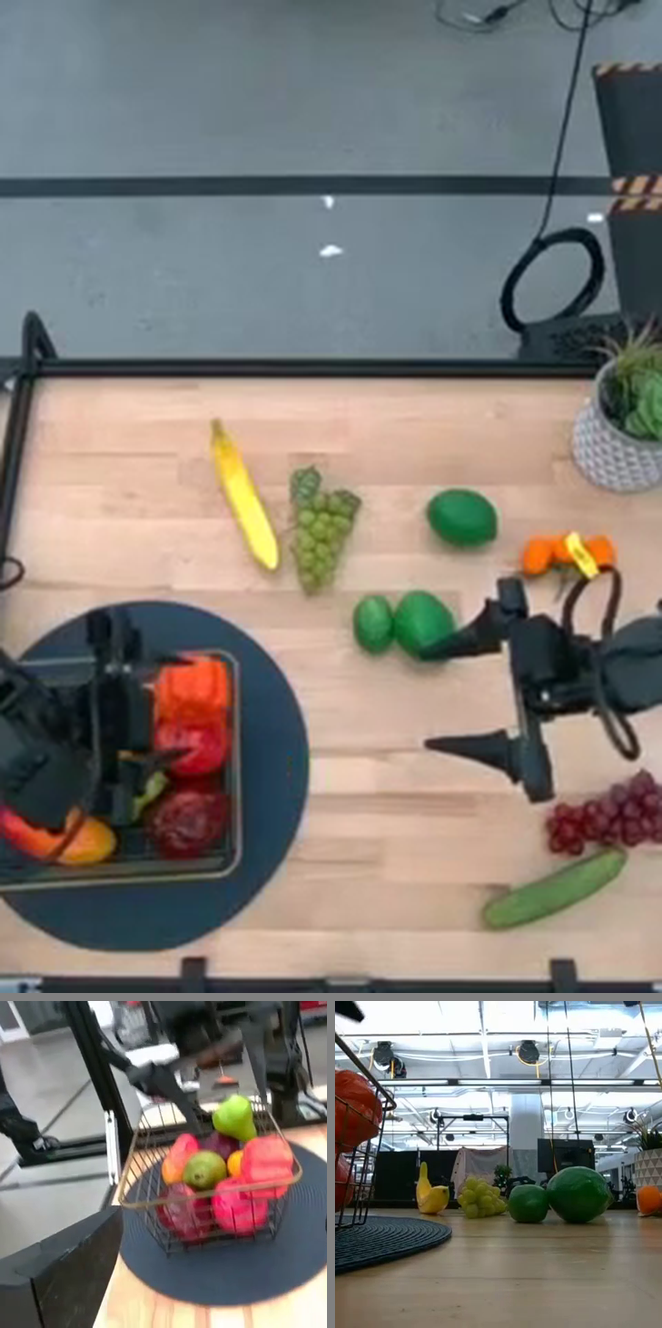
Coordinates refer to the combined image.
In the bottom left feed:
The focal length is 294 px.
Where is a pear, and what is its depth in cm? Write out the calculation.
Position in the image: (233, 1117)
Edges: (229, 1096), (236, 1138)
Apparent span = sqrt((236 - 229)**2 + (1138 - 1096)**2) = 43 px
Actual span ~ 7.3 cm
Depth = focal length * actual span / apparent span = 294 * 7.3 / 43 = 49.9 cm
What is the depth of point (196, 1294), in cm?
36.6
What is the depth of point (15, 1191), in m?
2.056
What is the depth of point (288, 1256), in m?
0.384
